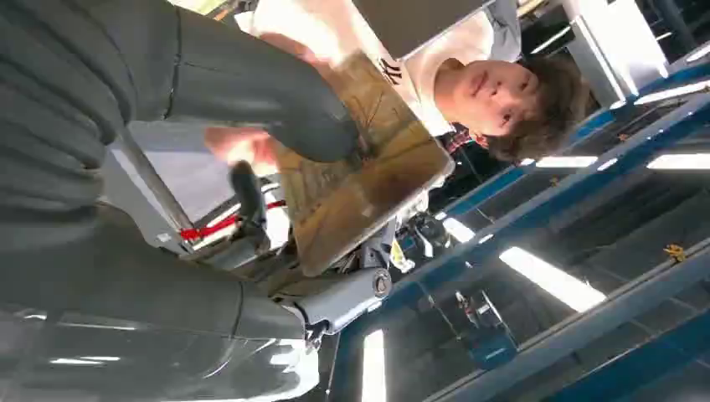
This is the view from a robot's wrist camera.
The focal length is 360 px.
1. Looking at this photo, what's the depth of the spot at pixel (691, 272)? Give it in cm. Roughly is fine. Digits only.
179
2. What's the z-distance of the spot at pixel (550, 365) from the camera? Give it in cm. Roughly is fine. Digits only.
187
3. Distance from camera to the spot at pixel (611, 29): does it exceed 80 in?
yes
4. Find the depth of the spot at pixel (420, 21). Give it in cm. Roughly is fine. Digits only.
27
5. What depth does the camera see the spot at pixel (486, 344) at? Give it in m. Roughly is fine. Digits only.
1.80
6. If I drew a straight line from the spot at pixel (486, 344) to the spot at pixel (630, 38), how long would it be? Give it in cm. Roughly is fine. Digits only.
495
